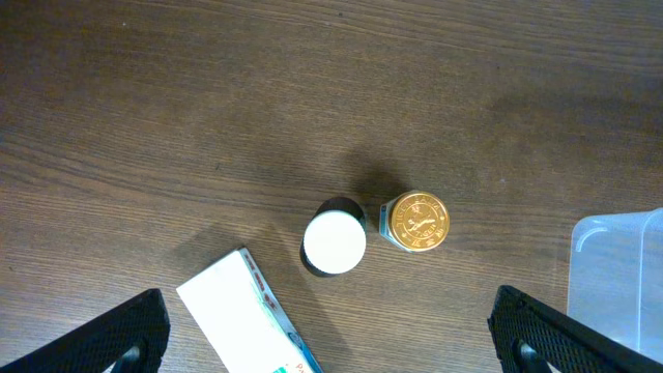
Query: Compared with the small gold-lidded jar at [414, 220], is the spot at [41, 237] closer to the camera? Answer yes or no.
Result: no
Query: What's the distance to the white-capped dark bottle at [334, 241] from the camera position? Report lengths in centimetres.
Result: It's roughly 16.2 cm from the lens.
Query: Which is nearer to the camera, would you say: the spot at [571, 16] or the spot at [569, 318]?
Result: Going with the spot at [569, 318].
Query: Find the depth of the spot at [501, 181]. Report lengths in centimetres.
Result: The spot at [501, 181] sits about 27.6 cm away.
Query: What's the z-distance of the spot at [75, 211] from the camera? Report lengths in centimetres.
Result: About 26.9 cm from the camera.
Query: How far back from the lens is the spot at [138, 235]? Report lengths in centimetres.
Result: Depth: 26.8 cm.
